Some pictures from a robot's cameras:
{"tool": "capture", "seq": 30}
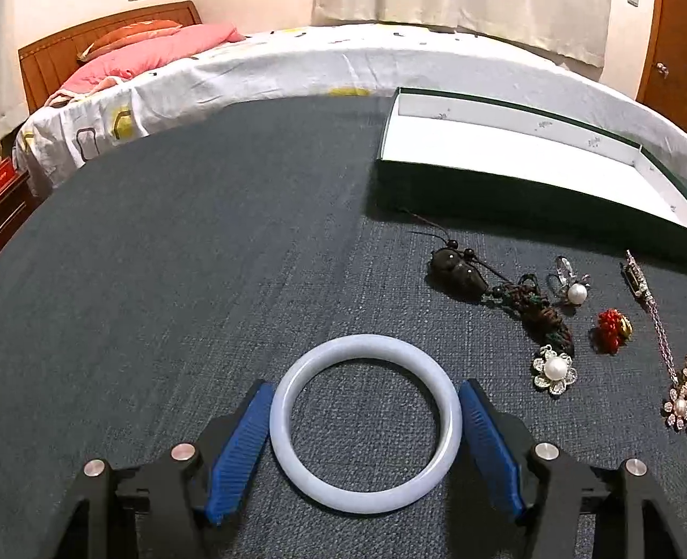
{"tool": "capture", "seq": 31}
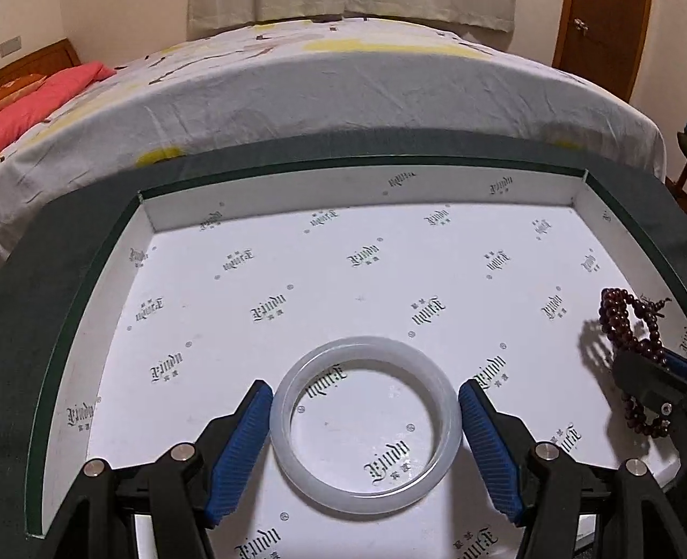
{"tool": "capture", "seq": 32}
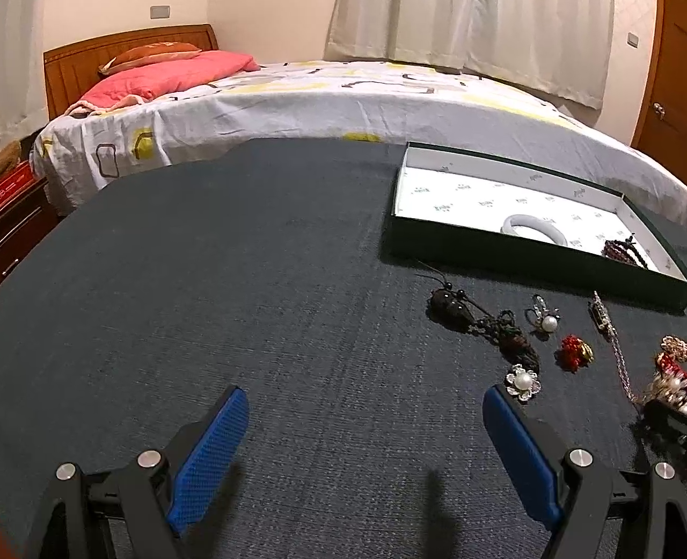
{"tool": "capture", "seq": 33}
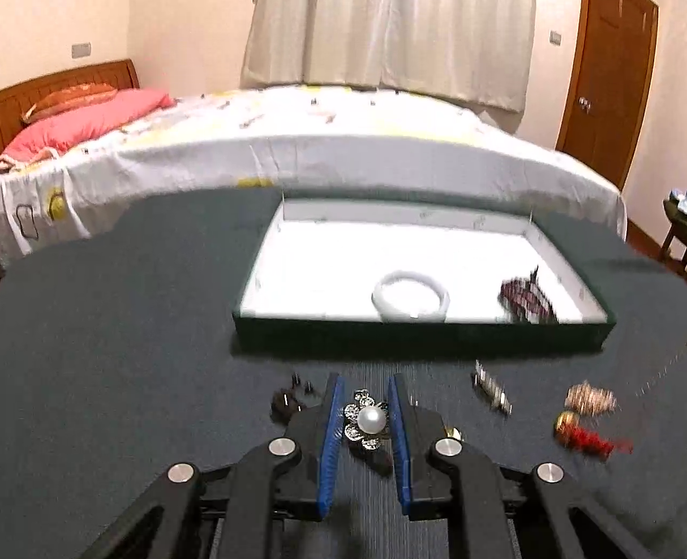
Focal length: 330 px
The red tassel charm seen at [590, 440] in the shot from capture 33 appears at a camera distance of sixteen centimetres.
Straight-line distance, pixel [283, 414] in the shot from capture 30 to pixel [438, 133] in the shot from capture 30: thirty centimetres.
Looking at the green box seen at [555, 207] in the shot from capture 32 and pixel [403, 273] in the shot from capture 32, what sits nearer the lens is pixel [403, 273] in the shot from capture 32.
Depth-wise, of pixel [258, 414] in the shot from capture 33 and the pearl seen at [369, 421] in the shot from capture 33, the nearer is the pearl seen at [369, 421] in the shot from capture 33.
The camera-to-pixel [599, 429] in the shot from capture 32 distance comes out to thirteen centimetres.
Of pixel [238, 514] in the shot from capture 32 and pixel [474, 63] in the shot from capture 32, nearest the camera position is pixel [238, 514] in the shot from capture 32.
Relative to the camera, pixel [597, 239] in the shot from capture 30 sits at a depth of eighteen centimetres.
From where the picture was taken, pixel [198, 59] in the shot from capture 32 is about one hundred thirteen centimetres away.
